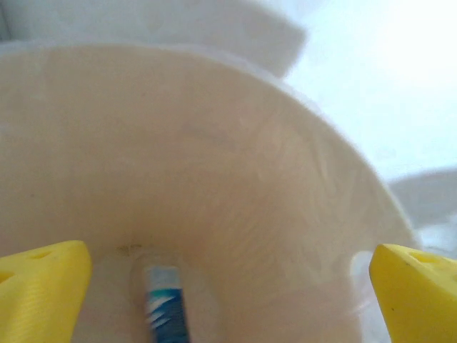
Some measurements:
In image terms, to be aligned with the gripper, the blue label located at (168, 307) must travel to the right.
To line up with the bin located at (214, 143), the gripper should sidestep left.
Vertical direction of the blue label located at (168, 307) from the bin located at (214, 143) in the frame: down
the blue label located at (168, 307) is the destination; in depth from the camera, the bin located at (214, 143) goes farther
